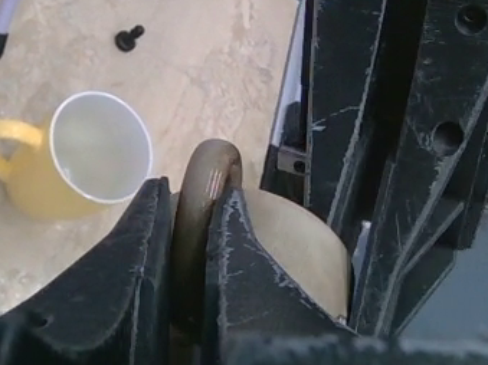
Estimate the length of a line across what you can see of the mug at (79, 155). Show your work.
True span ≈ 11.0 cm
Edges: (2, 179), (147, 135)
Apparent span = √((147 − 2)² + (179 − 135)²) = 152 px
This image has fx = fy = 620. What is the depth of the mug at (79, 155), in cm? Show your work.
Distance from the camera = focal length × true span / apparent span = 620 × 11.0 / 152 = 44.9 cm
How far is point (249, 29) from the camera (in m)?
0.741
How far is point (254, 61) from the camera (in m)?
0.726
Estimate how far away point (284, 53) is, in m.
0.770
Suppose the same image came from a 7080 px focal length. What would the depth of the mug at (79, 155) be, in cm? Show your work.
Distance from the camera = focal length × true span / apparent span = 7080 × 11.0 / 152 = 512.4 cm
